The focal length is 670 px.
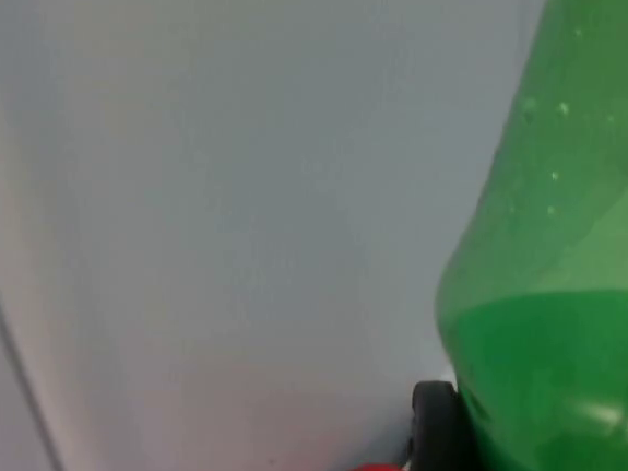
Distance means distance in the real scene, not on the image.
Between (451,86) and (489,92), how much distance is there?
5.3 centimetres

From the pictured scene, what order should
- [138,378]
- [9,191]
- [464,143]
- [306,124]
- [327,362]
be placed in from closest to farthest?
[9,191]
[138,378]
[306,124]
[327,362]
[464,143]

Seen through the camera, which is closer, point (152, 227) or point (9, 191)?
point (9, 191)

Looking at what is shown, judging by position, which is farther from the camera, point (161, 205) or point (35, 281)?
point (161, 205)

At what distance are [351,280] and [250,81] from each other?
0.511 feet

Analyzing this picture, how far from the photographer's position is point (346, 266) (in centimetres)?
39.8

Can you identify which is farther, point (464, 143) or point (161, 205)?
point (464, 143)

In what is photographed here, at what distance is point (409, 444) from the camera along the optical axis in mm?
518

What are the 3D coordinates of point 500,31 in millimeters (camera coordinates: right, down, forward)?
(125, -137, 453)

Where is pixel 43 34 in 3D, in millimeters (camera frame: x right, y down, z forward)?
(-84, -62, 211)

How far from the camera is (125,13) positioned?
23.6 cm

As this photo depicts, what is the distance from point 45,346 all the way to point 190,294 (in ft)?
0.23

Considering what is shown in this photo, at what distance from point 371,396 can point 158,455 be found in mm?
190

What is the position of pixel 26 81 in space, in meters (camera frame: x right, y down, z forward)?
(-0.089, -0.048, 0.211)

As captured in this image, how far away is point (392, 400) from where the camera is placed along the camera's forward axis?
1.621ft

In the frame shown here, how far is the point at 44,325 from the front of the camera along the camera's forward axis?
245mm

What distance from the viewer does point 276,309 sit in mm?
356

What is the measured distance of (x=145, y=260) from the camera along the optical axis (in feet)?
0.90

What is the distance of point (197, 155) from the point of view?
0.919 ft

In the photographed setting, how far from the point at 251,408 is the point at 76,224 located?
0.540ft

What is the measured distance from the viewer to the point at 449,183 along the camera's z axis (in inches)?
18.27

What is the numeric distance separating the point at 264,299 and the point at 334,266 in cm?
5.8

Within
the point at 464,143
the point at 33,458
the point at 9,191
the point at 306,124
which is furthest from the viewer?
the point at 464,143
